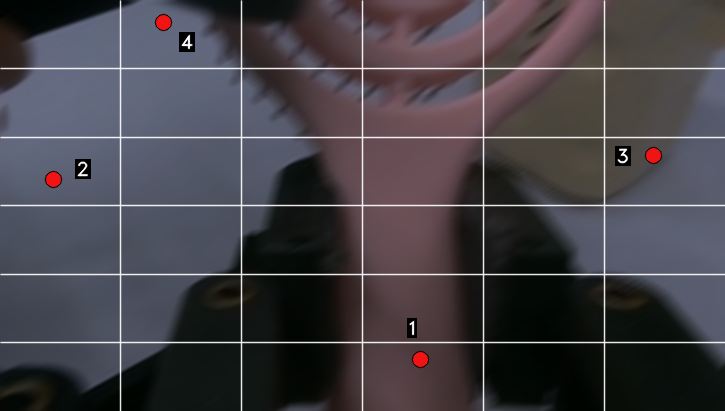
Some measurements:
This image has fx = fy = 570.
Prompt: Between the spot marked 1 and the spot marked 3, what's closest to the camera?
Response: The spot marked 1 is nearer.

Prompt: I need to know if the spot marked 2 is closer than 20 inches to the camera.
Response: Yes.

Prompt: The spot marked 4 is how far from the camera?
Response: It's about 17.4 inches away.

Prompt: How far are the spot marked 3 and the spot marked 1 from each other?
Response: It comes to 9.1 inches.

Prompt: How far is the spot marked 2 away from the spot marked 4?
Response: The distance is about 7.4 inches.

